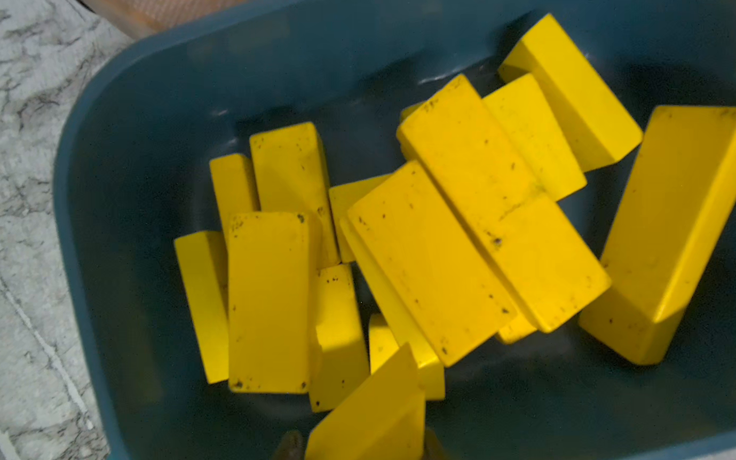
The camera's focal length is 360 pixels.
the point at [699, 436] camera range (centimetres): 10.9
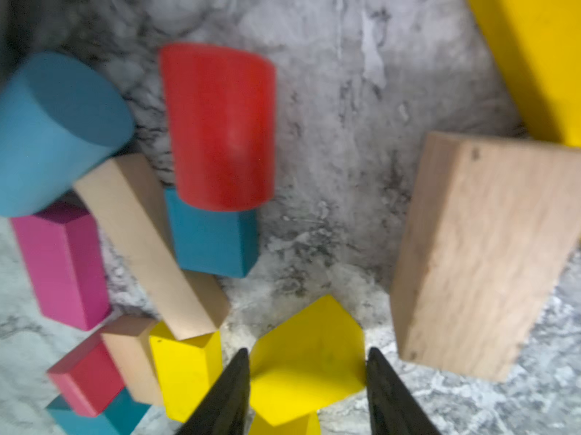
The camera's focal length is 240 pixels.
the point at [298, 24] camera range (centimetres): 7.0
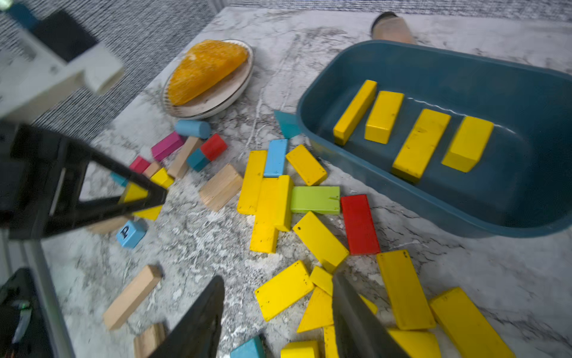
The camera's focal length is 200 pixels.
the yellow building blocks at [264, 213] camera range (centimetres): 25.9
